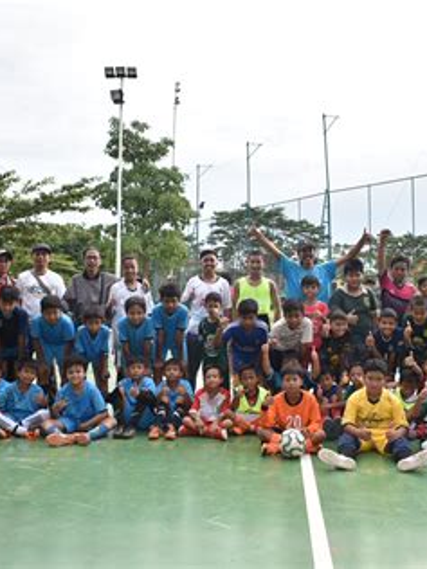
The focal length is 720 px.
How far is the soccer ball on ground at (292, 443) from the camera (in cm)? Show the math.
Opposite edges: (292, 428), (292, 458)
Physical size ~ 23.8 cm
Apparent size = 458 - 428 = 30 px
Distance = focal length * physical size / apparent size = 720 * 23.8 / 30 = 571.2 cm
